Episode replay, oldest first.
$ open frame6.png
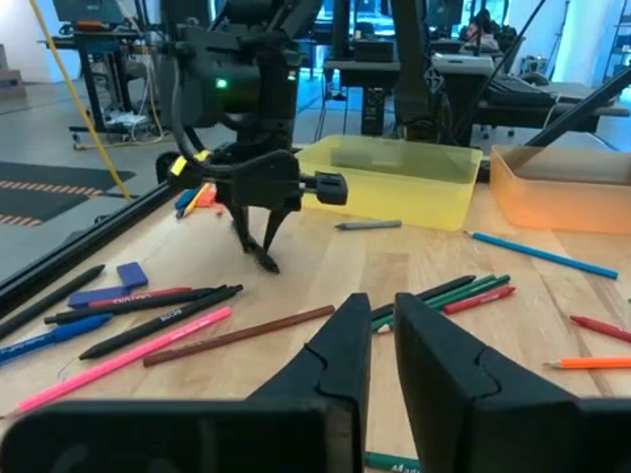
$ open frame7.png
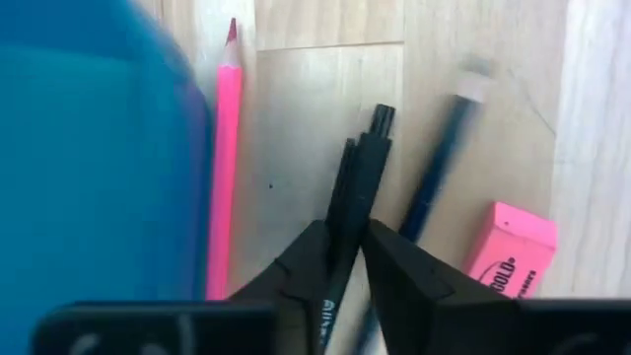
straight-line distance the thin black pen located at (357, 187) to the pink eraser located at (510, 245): 5.2cm
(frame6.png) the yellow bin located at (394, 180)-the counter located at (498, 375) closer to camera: the counter
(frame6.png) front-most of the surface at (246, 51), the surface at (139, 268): the surface at (246, 51)
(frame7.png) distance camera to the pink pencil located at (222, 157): 10.3cm
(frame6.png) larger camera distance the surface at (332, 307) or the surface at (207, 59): the surface at (332, 307)
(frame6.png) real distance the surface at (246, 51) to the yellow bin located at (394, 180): 25.6cm
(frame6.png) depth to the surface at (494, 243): 50.2cm
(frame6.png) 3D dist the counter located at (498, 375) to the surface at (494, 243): 47.8cm
